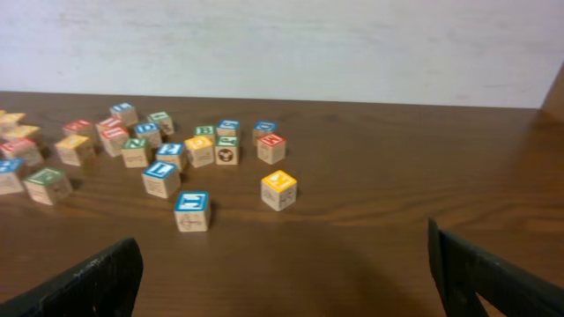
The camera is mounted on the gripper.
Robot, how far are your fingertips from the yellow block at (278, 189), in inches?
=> 8.9 inches
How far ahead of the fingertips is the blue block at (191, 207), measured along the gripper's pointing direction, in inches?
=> 6.7 inches
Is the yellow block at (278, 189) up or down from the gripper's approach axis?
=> down
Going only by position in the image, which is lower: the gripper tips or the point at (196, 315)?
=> the point at (196, 315)
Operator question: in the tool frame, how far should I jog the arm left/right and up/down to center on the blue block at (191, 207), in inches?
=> left by 3.6 inches, down by 3.8 inches
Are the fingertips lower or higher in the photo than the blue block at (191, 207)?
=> lower
